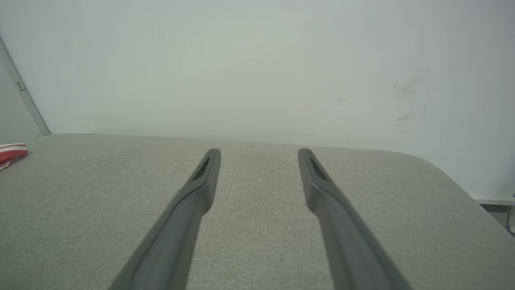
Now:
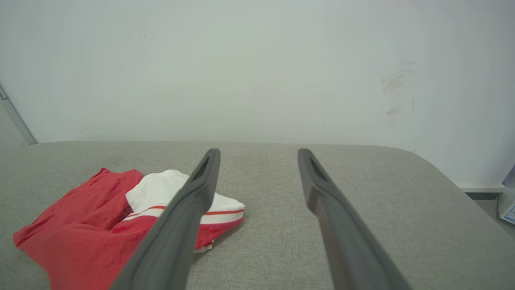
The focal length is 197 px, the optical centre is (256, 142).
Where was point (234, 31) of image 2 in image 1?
[250, 33]
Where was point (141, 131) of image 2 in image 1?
[153, 127]
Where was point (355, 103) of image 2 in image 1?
[367, 108]
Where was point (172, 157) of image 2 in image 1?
[185, 152]
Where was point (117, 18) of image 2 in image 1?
[137, 16]
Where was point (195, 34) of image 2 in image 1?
[212, 34]
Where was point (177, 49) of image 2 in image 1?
[193, 48]
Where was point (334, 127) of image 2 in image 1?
[344, 131]
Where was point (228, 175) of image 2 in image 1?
[240, 172]
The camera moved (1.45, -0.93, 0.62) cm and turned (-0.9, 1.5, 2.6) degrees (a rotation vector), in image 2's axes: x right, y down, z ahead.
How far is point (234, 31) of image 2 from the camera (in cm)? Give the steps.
In image 1: (250, 33)
Lens distortion: small
Corrected for the turn = (250, 33) rotated by (0.9, -1.5, -2.6) degrees = (240, 29)
Shift in x = 240 - 234 = 6 px, too small to triangulate
Depth by eye ≈ 53.9 cm
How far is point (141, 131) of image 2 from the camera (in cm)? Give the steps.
In image 1: (153, 127)
Lens distortion: small
Corrected for the turn = (153, 127) rotated by (0.9, -1.5, -2.6) degrees = (146, 129)
Shift in x = 146 - 141 = 5 px, too small to triangulate
Depth by eye ≈ 73.1 cm
